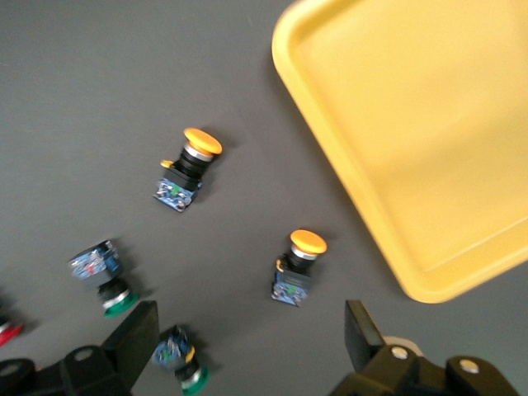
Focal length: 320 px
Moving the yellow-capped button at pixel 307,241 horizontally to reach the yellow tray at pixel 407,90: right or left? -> right
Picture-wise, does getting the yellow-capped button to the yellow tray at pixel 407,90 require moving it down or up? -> up
